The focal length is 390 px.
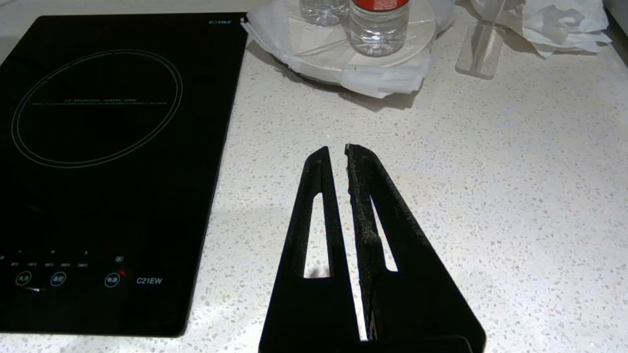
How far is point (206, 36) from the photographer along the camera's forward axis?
0.503 meters

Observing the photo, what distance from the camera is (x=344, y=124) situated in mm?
412

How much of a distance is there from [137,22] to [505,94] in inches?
18.78

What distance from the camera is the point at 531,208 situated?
348mm

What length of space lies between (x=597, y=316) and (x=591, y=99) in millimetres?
248

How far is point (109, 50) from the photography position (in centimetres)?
49.4

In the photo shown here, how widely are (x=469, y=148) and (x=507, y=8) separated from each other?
0.657ft

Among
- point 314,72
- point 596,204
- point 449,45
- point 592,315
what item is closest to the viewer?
point 592,315

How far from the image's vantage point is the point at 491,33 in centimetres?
47.8

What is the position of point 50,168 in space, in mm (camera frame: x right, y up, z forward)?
(-263, 8, 387)

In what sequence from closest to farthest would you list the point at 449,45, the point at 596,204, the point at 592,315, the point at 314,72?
the point at 592,315
the point at 596,204
the point at 314,72
the point at 449,45

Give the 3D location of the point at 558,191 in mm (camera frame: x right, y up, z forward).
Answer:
(225, -14, 358)

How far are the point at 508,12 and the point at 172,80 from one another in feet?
1.333

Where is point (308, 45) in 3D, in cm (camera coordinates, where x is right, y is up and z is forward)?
(-0.7, 14.9, 44.0)

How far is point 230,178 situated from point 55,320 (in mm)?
179

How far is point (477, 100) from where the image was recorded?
1.398 feet

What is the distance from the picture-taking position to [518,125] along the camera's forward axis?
40.5cm

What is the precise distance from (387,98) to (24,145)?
0.389 metres

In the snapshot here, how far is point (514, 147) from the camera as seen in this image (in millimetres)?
388

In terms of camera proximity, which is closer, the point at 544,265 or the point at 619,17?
the point at 544,265

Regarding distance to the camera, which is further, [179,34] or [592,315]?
[179,34]

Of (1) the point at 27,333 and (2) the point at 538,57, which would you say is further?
(2) the point at 538,57

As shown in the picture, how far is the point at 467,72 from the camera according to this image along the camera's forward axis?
1.469ft
